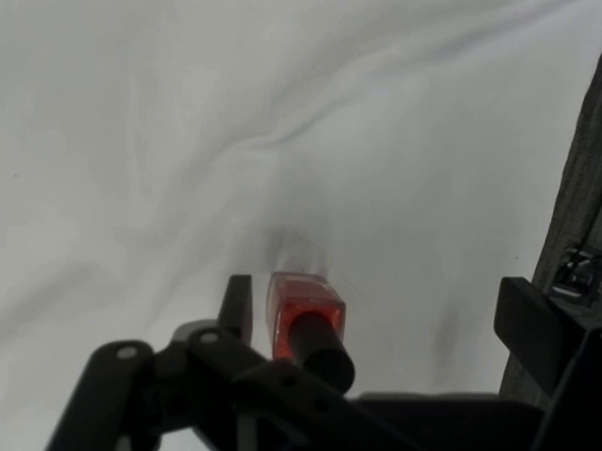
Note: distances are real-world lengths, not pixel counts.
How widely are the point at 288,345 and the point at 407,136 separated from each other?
11.2 cm

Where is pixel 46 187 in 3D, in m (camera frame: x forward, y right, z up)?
(0.200, -0.112, 0.017)

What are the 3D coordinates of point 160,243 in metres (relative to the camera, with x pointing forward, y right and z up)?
(0.210, -0.065, -0.009)

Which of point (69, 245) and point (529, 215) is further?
point (529, 215)

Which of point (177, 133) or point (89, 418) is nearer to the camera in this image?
point (89, 418)

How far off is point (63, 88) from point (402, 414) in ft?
0.617

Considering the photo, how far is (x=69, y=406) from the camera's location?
3.53 inches

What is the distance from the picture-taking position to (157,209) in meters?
0.208

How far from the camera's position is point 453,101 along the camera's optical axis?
21.7 centimetres

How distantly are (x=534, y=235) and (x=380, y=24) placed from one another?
124 mm

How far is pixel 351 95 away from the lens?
21.2 centimetres

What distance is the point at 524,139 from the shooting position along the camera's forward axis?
221 millimetres

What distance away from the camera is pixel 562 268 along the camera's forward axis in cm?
105.4

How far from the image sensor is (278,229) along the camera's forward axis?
0.216 m

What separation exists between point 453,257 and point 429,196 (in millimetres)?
32

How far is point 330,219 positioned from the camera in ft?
0.717

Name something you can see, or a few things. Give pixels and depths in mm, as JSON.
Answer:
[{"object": "orange-red nail polish bottle", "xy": [305, 300], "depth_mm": 181}]

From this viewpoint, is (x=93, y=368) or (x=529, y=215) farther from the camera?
(x=529, y=215)
